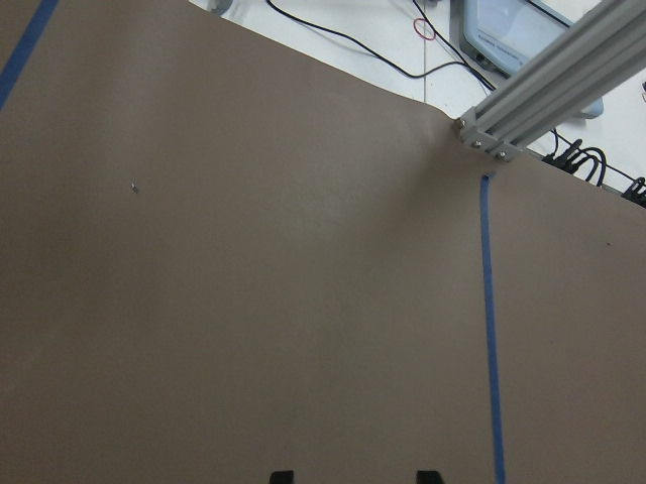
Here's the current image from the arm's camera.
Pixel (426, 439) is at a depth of 33.7 centimeters.
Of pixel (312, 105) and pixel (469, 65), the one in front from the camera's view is pixel (312, 105).
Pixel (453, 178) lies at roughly 45.4 centimeters from the camera.
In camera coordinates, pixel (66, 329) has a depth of 26.3 centimeters.
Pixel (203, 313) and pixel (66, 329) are 7.7 centimeters apart.
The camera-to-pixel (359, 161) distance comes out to 40.8 centimeters.
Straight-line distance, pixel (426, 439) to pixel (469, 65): 59.5 centimeters.
